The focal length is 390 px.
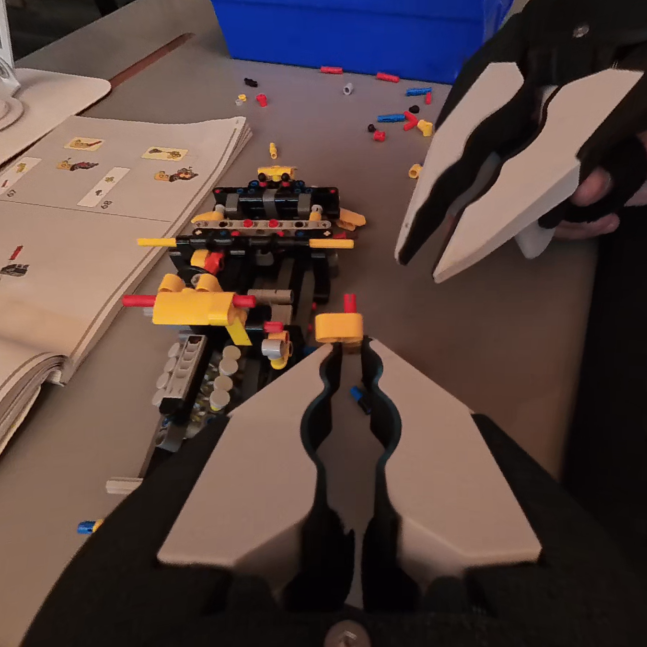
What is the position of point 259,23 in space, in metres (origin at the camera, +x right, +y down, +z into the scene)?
(-0.062, -0.301, 0.456)

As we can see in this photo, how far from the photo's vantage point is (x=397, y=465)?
0.251 feet

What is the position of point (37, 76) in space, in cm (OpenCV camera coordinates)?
(-31.6, -26.7, 51.0)

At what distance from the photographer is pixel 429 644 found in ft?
0.14

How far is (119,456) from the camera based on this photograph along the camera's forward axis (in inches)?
7.57

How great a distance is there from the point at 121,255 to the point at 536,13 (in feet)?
0.89

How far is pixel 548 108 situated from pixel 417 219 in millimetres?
65

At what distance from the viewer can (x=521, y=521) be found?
2.45 inches

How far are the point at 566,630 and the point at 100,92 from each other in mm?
568

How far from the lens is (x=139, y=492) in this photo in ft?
0.24

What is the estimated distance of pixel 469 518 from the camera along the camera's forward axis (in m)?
0.06

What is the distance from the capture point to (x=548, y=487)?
6.9cm

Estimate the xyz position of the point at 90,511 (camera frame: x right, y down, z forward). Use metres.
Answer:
(-0.106, 0.088, 0.176)

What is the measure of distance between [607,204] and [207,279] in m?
0.19

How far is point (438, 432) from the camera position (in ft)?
0.28

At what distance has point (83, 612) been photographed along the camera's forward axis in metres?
0.05
